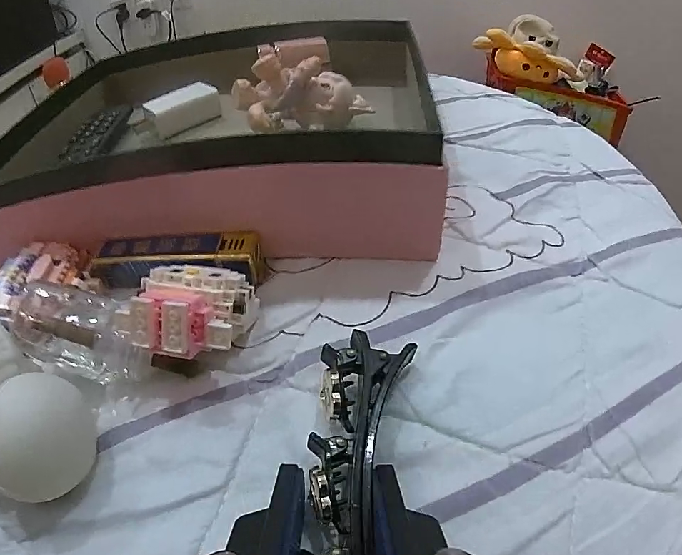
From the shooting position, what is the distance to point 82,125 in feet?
1.072

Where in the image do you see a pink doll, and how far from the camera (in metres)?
(299,86), 0.236 metres

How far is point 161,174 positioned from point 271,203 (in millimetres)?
48

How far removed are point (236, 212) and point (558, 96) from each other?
36.81 inches

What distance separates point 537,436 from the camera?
12.7 cm

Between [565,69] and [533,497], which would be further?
[565,69]

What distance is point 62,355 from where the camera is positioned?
0.142m

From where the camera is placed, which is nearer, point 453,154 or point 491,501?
point 491,501

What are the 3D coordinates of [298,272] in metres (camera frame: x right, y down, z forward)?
(-0.018, -0.002, 0.188)

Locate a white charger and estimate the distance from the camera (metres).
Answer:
(181, 108), 0.289 metres

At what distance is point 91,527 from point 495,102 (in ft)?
1.204

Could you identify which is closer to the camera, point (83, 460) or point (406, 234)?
point (83, 460)

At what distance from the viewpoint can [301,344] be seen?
160 mm

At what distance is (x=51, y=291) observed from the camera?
0.162 m

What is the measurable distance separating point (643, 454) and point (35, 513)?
21.7cm

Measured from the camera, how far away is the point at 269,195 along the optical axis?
175 mm

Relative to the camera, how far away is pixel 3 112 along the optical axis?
804mm

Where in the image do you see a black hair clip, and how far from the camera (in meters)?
(353, 451), 0.112 meters

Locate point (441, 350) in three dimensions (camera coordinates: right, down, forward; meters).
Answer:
(0.036, 0.026, 0.154)

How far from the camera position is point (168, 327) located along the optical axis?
131 mm
